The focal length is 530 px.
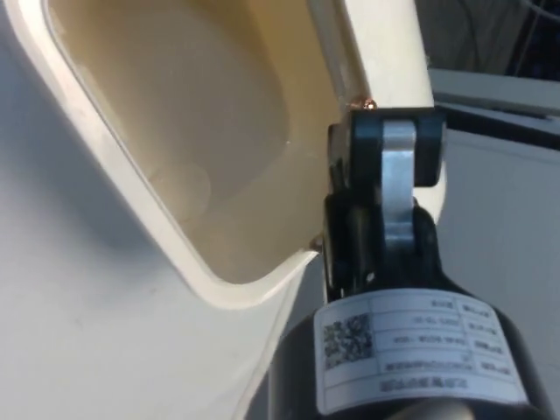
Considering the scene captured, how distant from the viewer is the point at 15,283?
468mm

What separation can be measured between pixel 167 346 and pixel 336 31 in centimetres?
42.5

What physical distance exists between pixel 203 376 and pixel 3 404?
223 mm

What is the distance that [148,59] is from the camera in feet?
1.610

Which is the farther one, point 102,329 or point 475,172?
point 475,172

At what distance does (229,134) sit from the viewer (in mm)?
568

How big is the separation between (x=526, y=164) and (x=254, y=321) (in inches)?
29.03

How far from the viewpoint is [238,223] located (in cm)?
56.0

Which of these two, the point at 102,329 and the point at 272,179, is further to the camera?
the point at 272,179

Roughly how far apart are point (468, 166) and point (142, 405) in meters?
0.889

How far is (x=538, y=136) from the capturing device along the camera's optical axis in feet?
3.723

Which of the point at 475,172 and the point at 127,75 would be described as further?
the point at 475,172

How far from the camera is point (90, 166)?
0.479 m

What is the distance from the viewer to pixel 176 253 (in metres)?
0.406

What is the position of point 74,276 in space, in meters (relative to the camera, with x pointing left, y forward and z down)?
(0.194, 0.502, 0.054)

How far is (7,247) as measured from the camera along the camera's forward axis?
45.5cm

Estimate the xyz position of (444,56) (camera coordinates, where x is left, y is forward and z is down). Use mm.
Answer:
(-591, 1946, -591)

